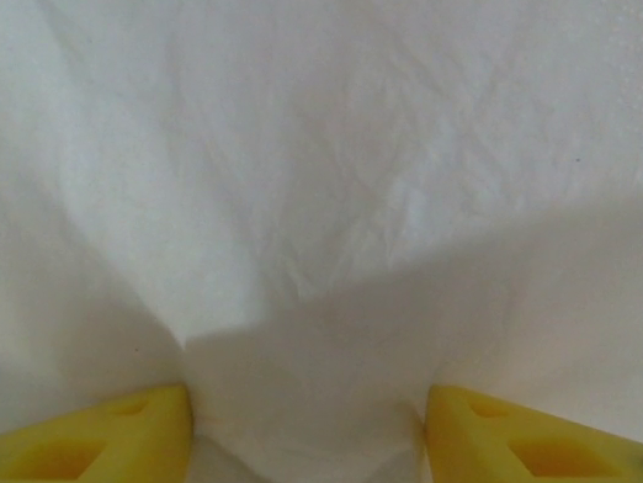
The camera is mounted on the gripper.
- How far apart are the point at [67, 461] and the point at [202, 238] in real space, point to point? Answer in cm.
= 3.8
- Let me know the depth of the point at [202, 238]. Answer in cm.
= 7.0
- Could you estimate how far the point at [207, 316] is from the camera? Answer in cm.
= 7.4
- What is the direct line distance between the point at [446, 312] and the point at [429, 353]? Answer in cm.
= 0.8
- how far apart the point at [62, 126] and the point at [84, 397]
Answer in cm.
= 4.4
